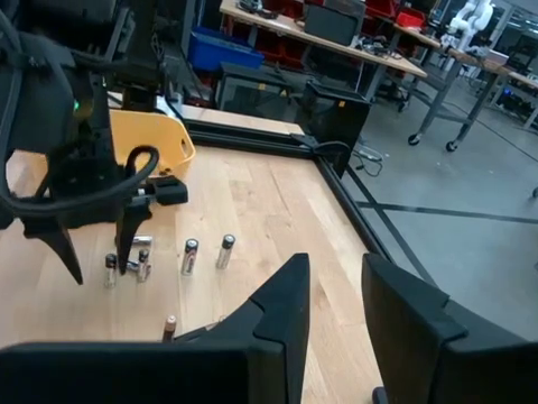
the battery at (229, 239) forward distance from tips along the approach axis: 0.30 m
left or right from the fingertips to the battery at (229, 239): left
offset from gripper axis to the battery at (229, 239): left: 0.10 m, then down: 0.14 m
